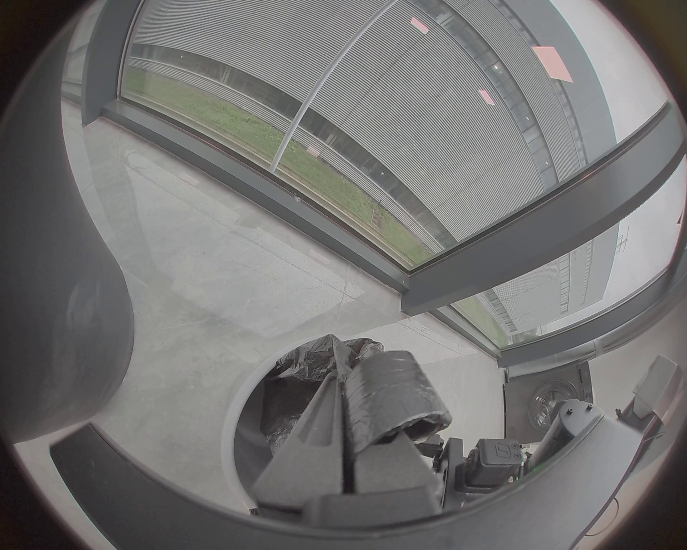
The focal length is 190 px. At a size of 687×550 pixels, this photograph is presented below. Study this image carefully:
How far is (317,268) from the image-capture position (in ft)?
1.76

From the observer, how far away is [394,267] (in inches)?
27.52

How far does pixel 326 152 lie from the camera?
43.4 cm

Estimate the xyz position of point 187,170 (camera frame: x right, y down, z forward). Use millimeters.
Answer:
(-442, -298, 385)

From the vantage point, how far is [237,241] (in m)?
0.42

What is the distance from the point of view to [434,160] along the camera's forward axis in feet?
1.31

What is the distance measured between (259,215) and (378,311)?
18.86 inches

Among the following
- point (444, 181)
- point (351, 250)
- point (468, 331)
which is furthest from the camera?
point (468, 331)

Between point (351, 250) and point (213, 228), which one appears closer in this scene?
point (213, 228)

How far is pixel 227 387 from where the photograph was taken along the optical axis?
0.29m

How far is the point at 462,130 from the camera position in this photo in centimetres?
32.1

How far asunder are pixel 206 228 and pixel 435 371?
3.061 ft

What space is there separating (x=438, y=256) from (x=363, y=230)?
298mm

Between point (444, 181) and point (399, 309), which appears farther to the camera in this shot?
point (399, 309)

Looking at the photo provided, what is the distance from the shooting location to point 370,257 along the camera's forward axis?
63.5 cm

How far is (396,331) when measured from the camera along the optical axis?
2.088 ft

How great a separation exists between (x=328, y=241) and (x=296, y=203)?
0.492ft

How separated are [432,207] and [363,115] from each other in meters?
0.32

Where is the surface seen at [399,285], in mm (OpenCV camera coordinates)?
(211, 37, 694)

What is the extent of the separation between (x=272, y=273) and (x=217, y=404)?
0.31 metres

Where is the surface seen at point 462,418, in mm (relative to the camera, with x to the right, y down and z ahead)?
(585, 701, 686)

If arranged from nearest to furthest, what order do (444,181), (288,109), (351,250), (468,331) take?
(288,109)
(444,181)
(351,250)
(468,331)

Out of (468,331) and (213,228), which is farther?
(468,331)
